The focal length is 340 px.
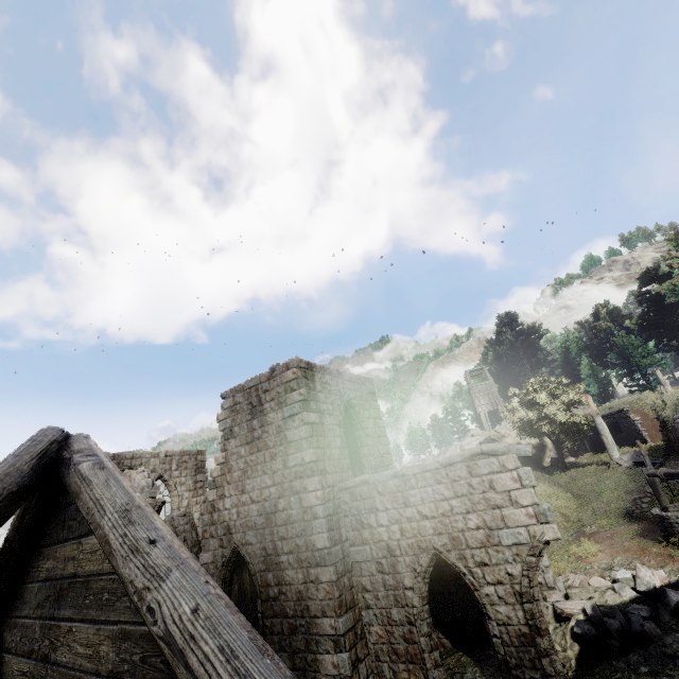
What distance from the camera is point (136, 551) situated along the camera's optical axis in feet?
8.47

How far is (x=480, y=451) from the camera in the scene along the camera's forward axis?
9422 millimetres

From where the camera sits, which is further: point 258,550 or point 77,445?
point 258,550

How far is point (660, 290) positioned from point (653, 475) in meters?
25.7

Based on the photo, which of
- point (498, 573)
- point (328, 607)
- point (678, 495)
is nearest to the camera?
point (498, 573)

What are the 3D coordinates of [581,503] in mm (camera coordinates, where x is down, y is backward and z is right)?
(8676, -17969, 12831)

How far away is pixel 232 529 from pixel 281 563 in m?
2.51

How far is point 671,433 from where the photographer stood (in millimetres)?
18797

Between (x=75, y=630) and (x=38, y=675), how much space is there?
101 cm

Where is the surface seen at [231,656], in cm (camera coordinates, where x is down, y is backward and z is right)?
(179, -192, -61)

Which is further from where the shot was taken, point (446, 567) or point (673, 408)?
point (673, 408)

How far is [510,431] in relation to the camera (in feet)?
114

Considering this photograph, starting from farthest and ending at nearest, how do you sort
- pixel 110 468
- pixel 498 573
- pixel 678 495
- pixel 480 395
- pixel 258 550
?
1. pixel 480 395
2. pixel 678 495
3. pixel 258 550
4. pixel 498 573
5. pixel 110 468

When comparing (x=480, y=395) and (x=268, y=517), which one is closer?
(x=268, y=517)

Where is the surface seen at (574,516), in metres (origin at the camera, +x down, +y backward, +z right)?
(8.51, -16.36, 11.32)

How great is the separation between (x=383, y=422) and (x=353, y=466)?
8.35 ft

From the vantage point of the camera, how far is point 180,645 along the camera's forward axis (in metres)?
2.03

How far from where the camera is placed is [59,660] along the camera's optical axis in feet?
10.7

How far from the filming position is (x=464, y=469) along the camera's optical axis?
9.58m

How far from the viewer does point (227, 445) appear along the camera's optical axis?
1349 centimetres

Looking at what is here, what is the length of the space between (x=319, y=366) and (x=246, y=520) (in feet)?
20.1

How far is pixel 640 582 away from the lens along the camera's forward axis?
924cm

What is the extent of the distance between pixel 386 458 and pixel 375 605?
5.77 meters
